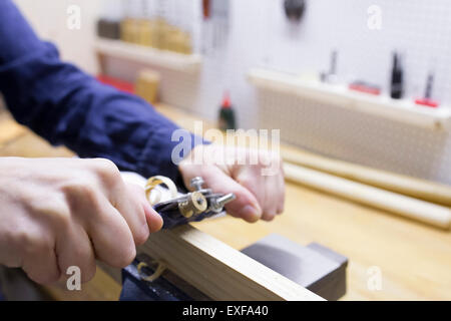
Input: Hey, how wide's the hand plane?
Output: 0.058 metres
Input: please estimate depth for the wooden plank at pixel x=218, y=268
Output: 0.793 metres
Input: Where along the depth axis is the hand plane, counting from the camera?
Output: 0.814 metres
